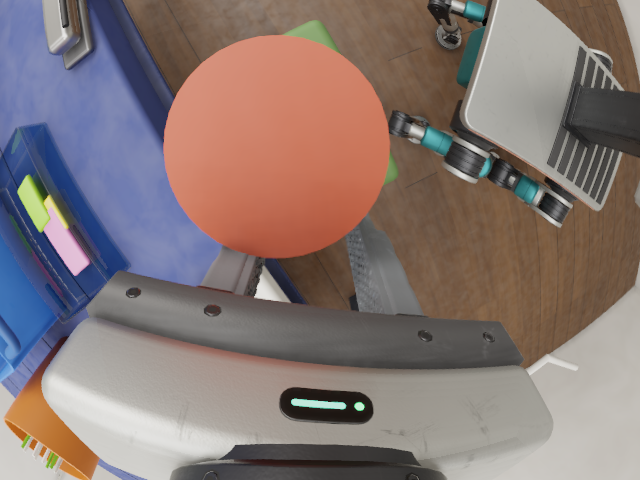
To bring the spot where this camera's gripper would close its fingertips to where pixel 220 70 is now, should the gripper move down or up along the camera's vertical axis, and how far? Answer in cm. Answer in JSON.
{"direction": "up", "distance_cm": 3.8}

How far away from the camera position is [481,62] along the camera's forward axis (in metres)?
0.408

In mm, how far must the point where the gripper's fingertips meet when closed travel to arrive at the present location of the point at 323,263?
952

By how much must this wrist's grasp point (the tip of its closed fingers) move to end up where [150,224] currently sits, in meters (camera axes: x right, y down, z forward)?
(-0.180, 0.004, 0.072)

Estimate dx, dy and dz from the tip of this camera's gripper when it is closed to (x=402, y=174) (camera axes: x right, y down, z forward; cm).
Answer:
(30.4, -21.6, 80.1)

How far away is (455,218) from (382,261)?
3.577 feet

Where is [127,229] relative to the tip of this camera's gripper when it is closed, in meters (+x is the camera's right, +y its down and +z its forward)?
(-0.214, 0.009, 0.073)

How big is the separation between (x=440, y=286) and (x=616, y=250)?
4.663 feet

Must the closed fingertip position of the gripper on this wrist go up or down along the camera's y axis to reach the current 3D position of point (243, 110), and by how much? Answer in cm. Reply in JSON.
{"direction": "up", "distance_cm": 2.4}

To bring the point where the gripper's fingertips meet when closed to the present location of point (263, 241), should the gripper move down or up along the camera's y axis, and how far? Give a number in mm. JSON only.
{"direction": "down", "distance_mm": 22}

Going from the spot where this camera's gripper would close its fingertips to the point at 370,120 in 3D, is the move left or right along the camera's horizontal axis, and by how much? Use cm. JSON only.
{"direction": "right", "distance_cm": 2.3}

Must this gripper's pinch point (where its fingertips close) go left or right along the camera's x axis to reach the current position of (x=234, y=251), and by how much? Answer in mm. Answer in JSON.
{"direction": "left", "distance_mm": 31}

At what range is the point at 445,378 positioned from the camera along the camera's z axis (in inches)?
2.41

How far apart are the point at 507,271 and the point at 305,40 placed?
4.819 feet

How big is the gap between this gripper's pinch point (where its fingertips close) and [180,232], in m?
0.163

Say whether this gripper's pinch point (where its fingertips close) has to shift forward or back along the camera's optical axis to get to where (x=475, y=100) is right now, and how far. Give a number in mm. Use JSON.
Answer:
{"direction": "forward", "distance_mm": 232}

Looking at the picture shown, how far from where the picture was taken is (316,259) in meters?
1.144

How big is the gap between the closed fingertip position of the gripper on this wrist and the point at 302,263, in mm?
952

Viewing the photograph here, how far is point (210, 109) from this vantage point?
0.303ft

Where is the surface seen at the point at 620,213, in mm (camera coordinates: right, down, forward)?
(1841, -162, 1090)
